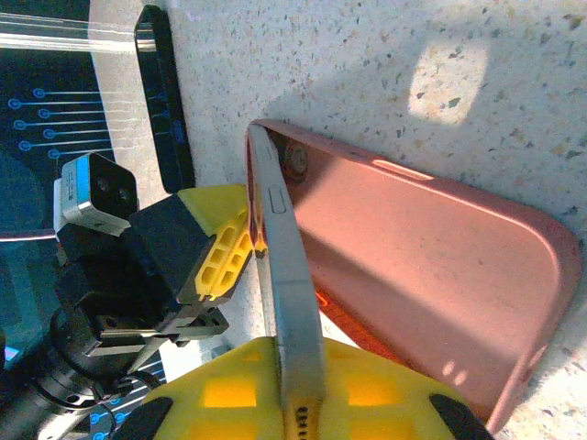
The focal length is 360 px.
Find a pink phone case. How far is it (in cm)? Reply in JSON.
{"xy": [457, 274], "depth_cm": 10.5}
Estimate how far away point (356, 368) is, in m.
0.07
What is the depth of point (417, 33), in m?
0.11
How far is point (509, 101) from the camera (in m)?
0.09
